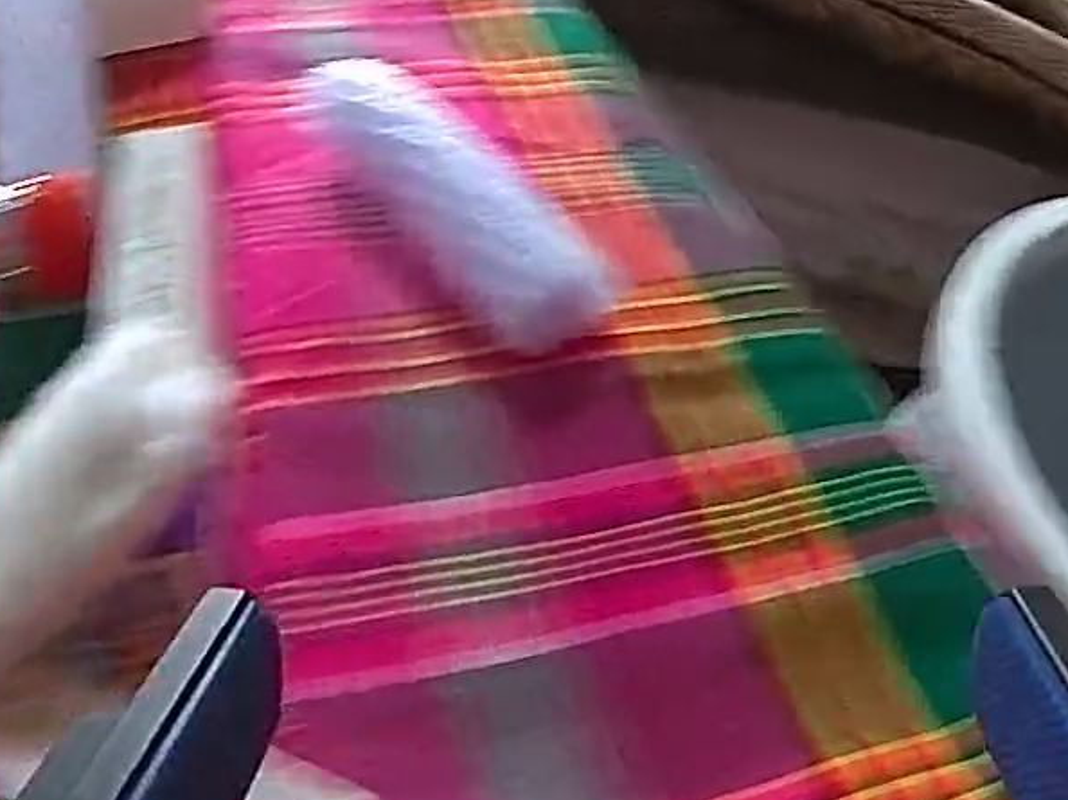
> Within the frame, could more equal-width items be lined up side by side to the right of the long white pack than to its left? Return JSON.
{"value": "yes"}
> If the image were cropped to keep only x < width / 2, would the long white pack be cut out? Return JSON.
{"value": "no"}
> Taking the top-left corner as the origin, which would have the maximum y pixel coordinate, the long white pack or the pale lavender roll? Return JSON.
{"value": "the long white pack"}
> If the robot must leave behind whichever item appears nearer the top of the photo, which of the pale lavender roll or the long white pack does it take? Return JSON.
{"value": "the long white pack"}
